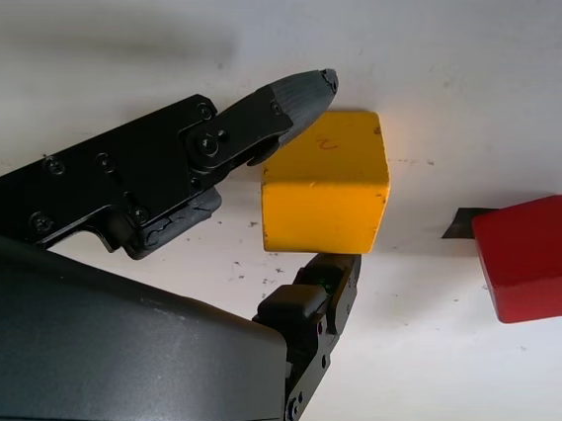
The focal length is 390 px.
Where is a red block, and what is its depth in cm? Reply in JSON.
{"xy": [519, 237], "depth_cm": 20.2}
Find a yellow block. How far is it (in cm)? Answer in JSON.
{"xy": [326, 182], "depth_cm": 14.6}
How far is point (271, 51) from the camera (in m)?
0.157
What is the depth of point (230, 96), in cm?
17.4
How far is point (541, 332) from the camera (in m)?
0.332
